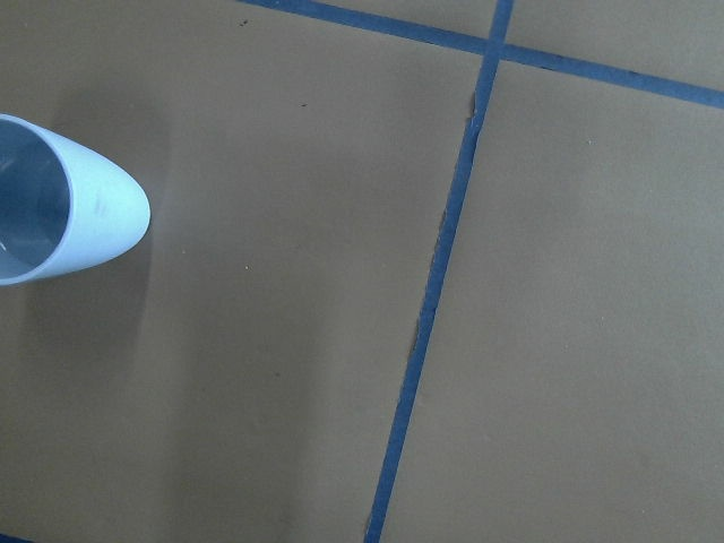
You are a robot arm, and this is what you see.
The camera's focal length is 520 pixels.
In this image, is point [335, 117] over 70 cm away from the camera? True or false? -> false
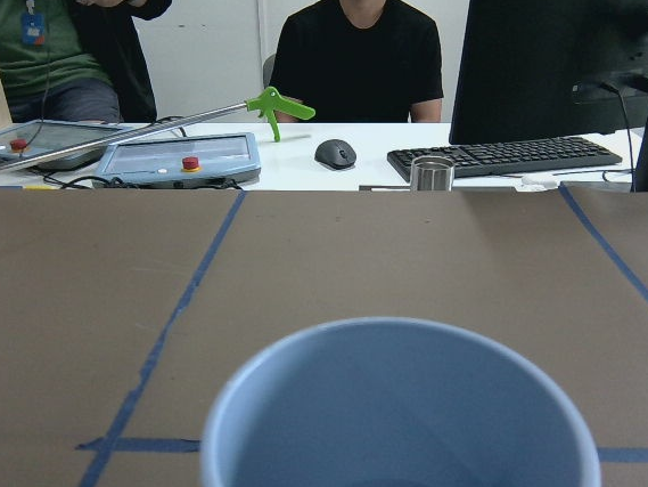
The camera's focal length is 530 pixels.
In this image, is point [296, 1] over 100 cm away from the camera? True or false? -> true
